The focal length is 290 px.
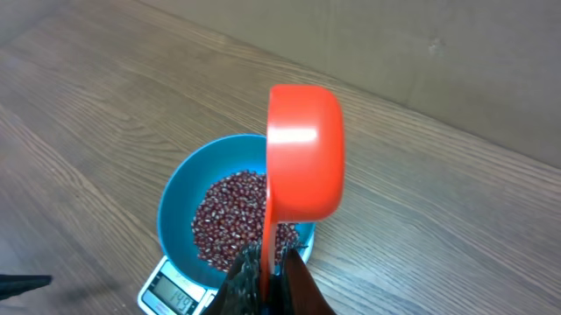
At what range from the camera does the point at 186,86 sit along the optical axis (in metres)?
0.531

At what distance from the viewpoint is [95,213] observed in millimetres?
421

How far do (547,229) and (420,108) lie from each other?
0.698 ft

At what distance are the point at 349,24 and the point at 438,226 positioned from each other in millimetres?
294

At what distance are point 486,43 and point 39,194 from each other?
654 millimetres

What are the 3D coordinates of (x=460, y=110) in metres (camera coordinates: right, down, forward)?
(0.253, -0.063, 0.391)

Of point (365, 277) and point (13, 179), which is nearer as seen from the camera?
point (365, 277)

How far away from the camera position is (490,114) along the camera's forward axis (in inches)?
14.53

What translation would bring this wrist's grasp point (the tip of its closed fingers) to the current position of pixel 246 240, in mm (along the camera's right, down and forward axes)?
(-35, 58, 221)

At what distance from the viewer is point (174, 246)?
295mm

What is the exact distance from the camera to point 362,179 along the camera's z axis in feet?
1.290

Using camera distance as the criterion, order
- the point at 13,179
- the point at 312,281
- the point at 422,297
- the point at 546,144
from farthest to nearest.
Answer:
the point at 13,179, the point at 546,144, the point at 422,297, the point at 312,281

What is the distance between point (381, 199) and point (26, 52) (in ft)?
2.720

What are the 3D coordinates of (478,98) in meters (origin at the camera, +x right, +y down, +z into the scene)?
(0.258, -0.075, 0.363)

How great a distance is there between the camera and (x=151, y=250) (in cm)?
38.2

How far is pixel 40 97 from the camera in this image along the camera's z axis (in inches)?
22.37

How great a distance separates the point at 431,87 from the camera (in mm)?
393

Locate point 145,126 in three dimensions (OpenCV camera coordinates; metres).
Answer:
(-0.232, -0.052, 0.494)

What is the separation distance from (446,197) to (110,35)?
0.742 m

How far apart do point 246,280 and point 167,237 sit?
0.253 metres

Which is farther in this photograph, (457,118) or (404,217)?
(457,118)

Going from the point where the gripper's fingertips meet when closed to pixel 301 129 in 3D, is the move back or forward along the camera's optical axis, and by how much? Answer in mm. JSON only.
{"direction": "back", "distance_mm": 21}

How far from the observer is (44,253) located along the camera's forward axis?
40.0cm

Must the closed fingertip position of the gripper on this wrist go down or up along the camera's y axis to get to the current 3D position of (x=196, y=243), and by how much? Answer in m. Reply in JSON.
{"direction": "down", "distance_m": 0.065}

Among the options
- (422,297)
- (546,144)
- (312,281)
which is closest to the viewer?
(312,281)

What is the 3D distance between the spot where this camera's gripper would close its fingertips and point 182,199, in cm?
25.8

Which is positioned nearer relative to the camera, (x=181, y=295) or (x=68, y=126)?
(x=181, y=295)
